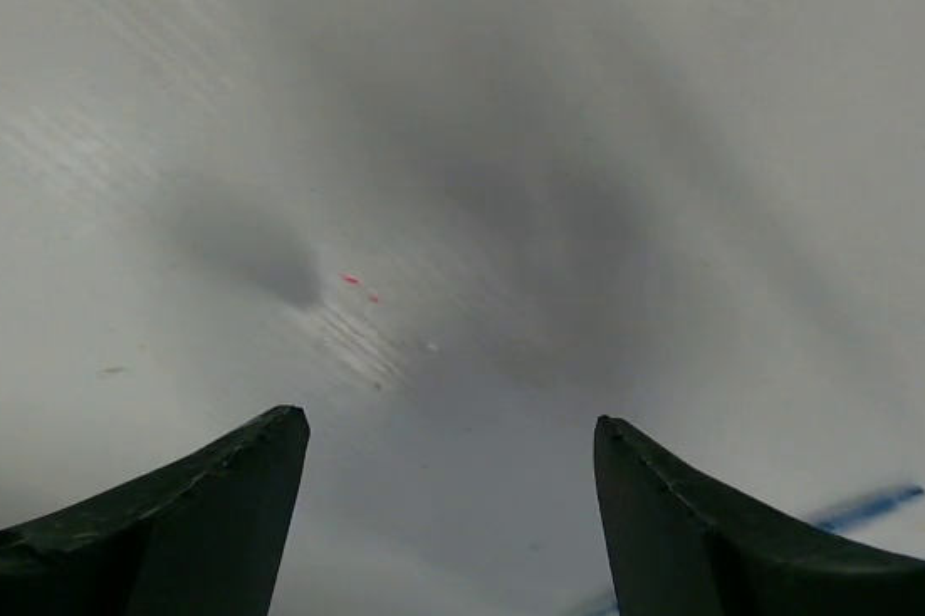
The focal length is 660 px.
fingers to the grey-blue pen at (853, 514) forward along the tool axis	3 cm.
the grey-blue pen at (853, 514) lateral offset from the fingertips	15 cm to the right.
